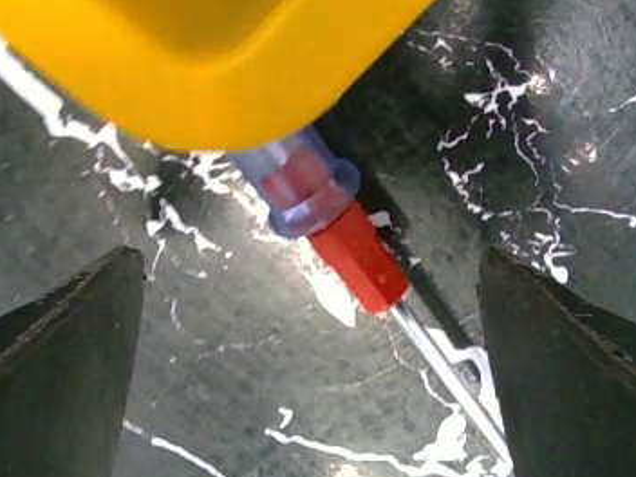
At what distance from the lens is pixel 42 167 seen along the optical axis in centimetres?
15.5

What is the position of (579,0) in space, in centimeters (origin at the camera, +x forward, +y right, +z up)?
(13.0, 4.9, 4.5)

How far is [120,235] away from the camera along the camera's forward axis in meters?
0.163

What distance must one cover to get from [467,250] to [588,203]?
0.028 m

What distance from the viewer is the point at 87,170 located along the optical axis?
0.507 feet

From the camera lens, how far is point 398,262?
0.532 ft

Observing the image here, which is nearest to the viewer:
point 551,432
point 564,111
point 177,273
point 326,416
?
point 551,432

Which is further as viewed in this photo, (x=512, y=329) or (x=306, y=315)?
(x=306, y=315)

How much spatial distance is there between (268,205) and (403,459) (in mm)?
91

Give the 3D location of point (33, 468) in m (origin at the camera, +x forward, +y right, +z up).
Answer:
(0.096, -0.037, -0.030)

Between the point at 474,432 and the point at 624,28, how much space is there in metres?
0.108

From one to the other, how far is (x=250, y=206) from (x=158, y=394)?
0.063 m

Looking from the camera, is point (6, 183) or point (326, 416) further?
point (326, 416)

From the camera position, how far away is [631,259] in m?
0.158

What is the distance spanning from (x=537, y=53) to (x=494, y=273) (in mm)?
44

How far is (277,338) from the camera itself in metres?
0.176

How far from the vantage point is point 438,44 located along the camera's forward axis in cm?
13.5

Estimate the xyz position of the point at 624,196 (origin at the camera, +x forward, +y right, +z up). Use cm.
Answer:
(15.0, 6.5, 0.9)

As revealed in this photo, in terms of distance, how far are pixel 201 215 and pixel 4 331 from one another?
0.210ft

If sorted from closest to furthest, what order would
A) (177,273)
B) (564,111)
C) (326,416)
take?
1. (564,111)
2. (177,273)
3. (326,416)

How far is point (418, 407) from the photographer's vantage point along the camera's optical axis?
185 millimetres

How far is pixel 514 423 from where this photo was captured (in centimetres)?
12.8
